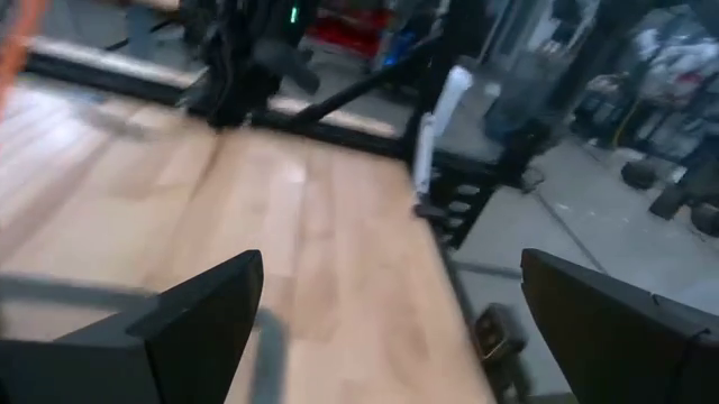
> the move, not forward, that aims the claw at the orange straw in centimetres? Count right and up as positive.
-17.2, 8.1
> How far away along the pointing direction is the orange straw from the gripper fingertips in centimetres?
9.8
